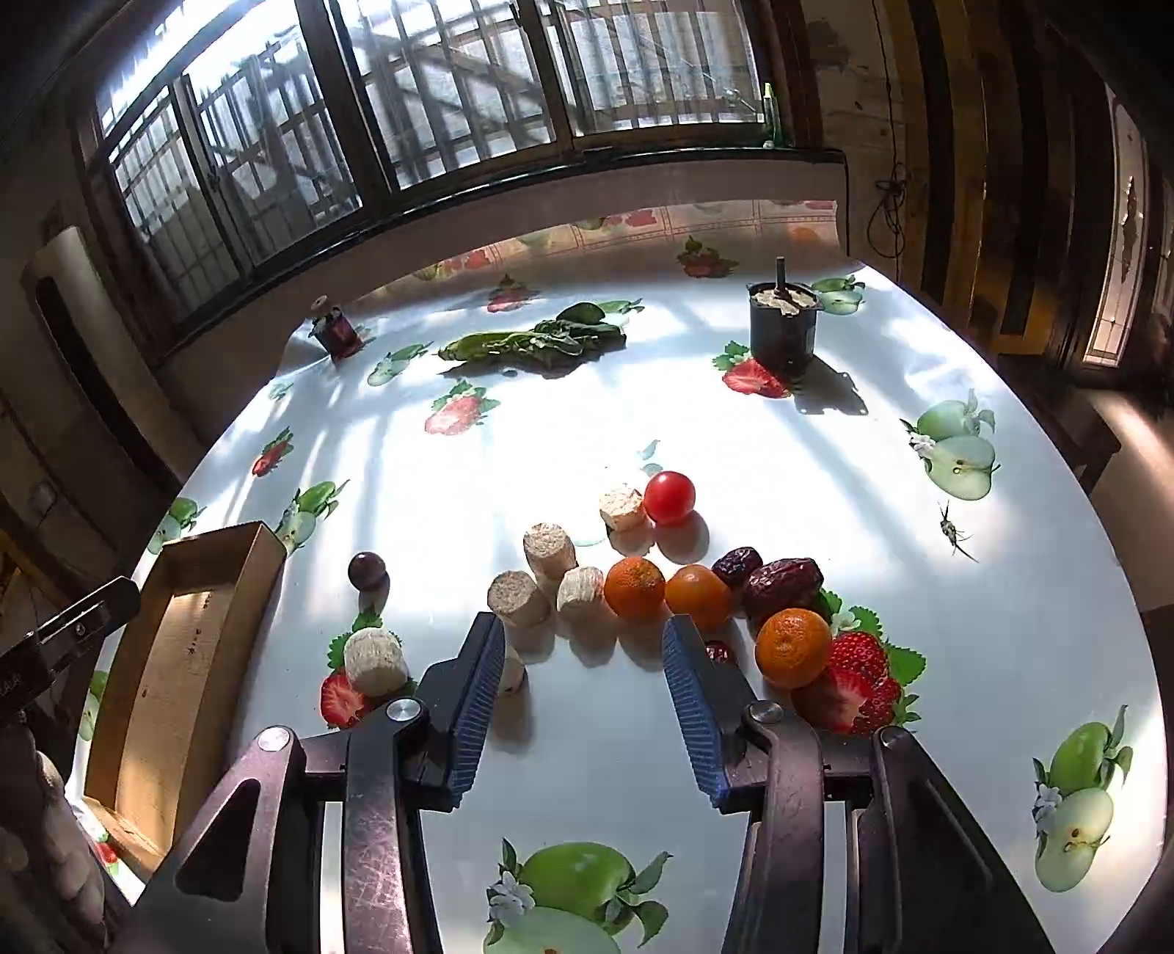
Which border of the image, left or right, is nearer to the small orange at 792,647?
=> right
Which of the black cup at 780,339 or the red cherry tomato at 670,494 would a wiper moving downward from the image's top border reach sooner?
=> the black cup
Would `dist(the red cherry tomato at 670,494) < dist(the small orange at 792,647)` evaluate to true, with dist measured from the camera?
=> no
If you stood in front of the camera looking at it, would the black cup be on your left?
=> yes
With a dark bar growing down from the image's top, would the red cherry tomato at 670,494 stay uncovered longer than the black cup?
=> yes
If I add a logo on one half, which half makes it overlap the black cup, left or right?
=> right
